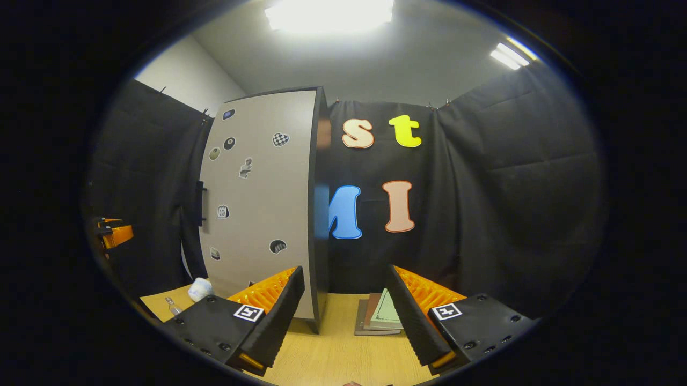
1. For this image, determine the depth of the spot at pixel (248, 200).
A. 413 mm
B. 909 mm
A
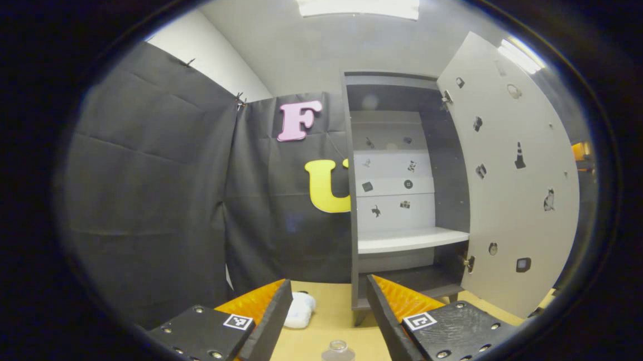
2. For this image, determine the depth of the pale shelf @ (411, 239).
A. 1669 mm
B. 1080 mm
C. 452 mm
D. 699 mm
C
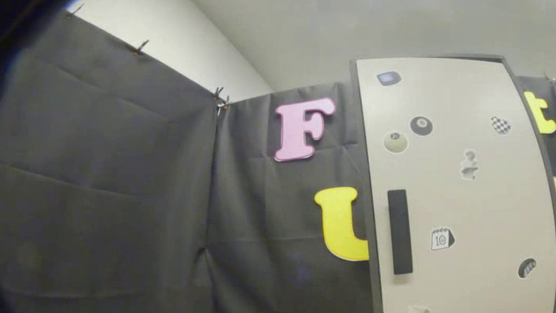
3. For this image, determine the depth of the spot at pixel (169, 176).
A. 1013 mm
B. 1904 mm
A
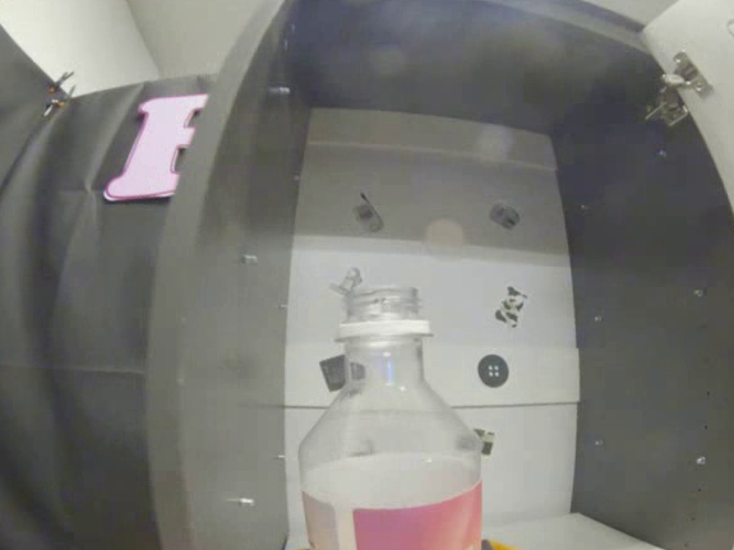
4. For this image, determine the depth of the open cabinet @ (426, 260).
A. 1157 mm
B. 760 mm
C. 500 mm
C
